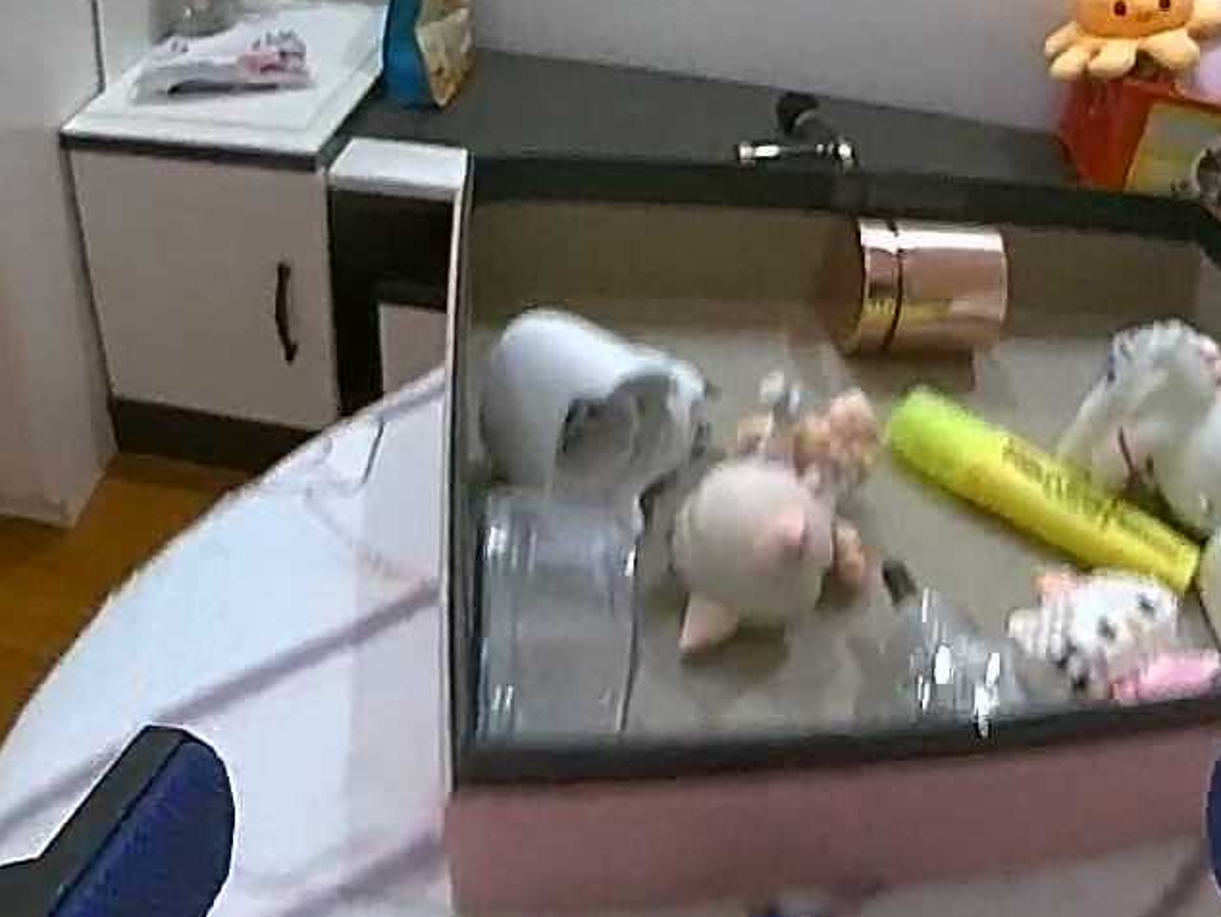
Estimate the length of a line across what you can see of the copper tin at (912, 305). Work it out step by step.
Physical size ≈ 4.4 cm
Edges: (910, 356), (917, 225)
Size in pixels = √((917 − 910)² + (356 − 225)²) = 131 px
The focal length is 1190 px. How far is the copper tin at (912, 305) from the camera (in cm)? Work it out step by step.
Distance from the camera = focal length × physical size ÷ size in pixels = 1190 × 4.4 ÷ 131 = 40.0 cm
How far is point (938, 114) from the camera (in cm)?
142.3
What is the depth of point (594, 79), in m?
1.357
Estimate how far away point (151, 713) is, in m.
0.250
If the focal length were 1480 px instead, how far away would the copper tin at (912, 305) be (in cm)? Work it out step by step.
Distance from the camera = focal length × physical size ÷ size in pixels = 1480 × 4.4 ÷ 131 = 49.7 cm
